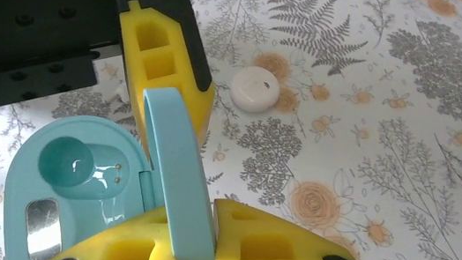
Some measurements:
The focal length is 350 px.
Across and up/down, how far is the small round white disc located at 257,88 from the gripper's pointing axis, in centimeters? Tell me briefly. It's 6.2 centimeters right and 7.3 centimeters down.
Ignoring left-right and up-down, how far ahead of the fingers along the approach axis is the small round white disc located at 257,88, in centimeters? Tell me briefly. 23.6 centimeters ahead.
